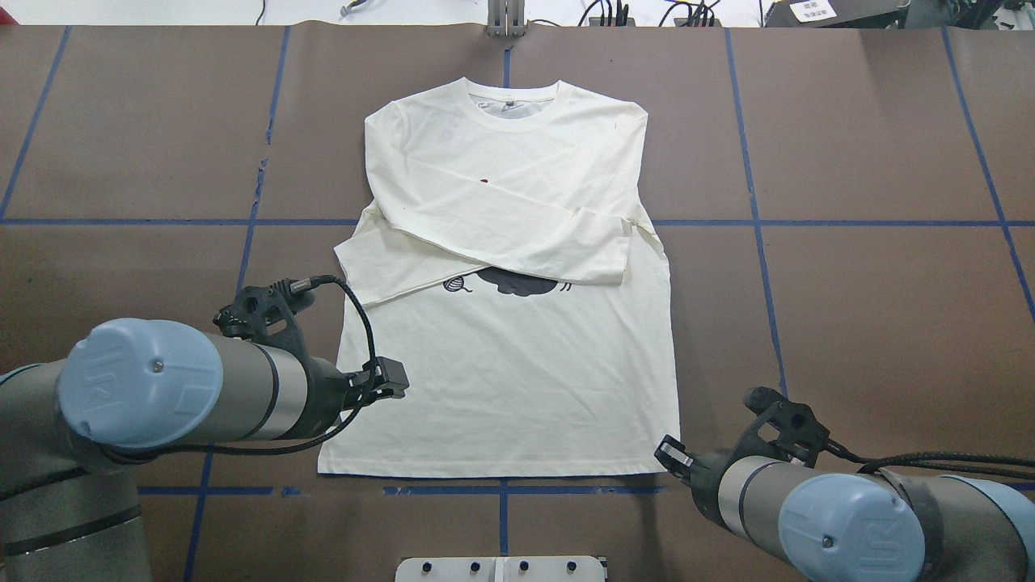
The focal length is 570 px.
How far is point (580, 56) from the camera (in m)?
1.022
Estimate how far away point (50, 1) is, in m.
1.194
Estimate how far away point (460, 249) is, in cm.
87.1
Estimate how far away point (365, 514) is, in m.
0.741
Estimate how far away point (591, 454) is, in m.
0.772
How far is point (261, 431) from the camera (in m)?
0.425
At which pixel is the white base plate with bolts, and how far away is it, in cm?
(548, 568), 71.0 cm
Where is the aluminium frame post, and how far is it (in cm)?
(505, 18), 98.9 cm
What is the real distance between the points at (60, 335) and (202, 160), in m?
0.334
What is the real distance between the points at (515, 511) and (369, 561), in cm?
19.6
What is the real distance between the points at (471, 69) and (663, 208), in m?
0.426
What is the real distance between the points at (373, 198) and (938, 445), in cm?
89.7
